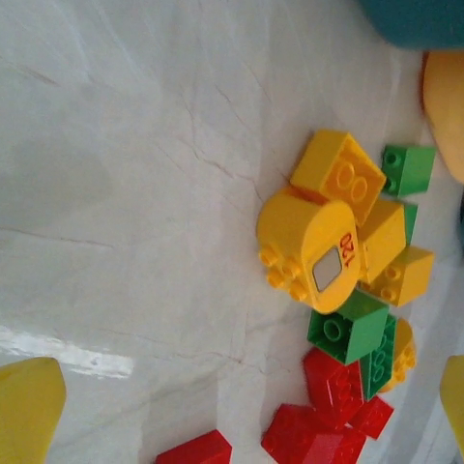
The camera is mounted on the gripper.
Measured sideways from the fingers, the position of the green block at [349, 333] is 6.1cm right.
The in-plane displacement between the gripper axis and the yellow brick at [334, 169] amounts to 4.1cm right and 1.9cm up.
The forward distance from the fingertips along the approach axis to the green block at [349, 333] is 11.3cm.
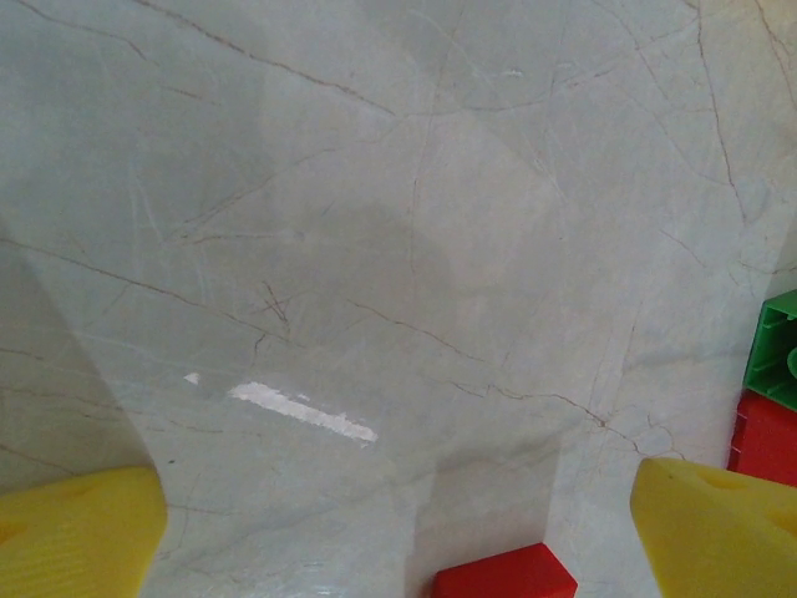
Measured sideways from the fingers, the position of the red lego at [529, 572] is 3.9cm right.
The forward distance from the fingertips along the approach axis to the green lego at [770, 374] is 6.3cm.
